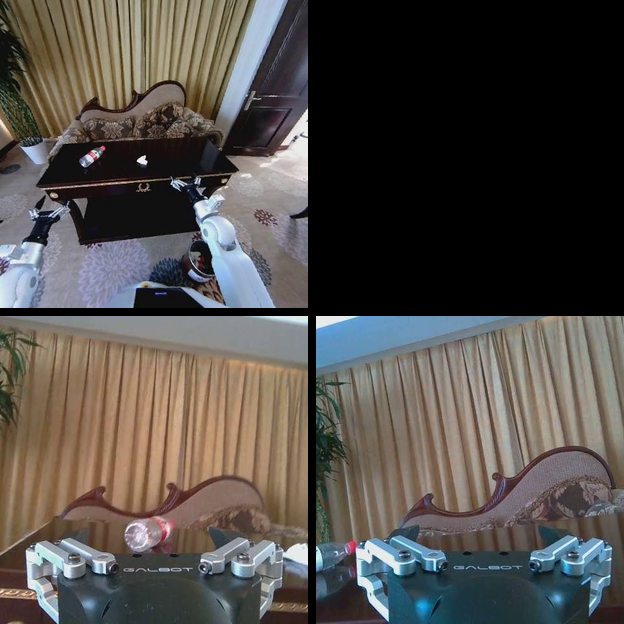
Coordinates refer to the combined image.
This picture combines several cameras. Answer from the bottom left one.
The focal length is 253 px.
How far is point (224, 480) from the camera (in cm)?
208.3
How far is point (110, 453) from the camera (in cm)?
252.4
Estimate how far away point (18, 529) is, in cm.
238.5
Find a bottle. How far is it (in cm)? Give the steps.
Location: (148, 532)
Opposite edges: (147, 518), (151, 548)
Size in pixels = √((151 − 147)² + (548 − 518)²) = 30 px
True size ≈ 6.2 cm
Depth = focal length × true size / size in pixels = 253 × 6.2 / 30 = 52.3 cm
